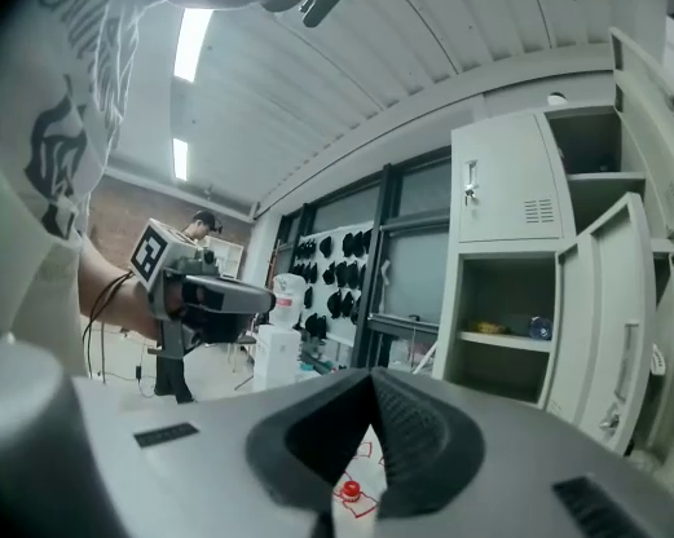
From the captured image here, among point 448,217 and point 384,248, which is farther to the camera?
point 384,248

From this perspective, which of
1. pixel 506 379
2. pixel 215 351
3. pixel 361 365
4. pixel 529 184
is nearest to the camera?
pixel 529 184

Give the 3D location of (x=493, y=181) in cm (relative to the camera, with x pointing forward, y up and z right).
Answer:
(39.9, 24.4, 41.5)

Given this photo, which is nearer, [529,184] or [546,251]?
[546,251]

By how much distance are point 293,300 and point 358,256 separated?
0.764 metres

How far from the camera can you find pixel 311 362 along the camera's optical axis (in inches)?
83.26

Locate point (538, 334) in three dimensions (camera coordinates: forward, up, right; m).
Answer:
(0.338, -0.178, 0.531)

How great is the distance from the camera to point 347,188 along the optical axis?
2.401 m

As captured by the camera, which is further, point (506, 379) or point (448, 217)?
point (448, 217)

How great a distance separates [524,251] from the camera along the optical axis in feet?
1.040

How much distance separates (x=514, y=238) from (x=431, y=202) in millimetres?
1324

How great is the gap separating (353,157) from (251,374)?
291.5 centimetres

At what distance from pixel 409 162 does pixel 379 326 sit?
1550mm

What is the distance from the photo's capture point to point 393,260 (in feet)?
5.223

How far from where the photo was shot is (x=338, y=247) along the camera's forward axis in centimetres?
224.7

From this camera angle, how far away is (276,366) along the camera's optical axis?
1509mm

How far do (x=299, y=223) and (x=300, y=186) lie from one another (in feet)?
1.913

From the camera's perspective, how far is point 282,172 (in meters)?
2.924

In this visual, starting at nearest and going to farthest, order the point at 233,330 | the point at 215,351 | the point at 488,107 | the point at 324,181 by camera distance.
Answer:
the point at 233,330, the point at 488,107, the point at 324,181, the point at 215,351

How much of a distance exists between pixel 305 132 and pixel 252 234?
3.016m

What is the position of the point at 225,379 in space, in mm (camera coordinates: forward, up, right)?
(2095, -1325, -1400)

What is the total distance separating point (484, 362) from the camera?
612 mm

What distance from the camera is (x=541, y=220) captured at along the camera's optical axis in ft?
0.954
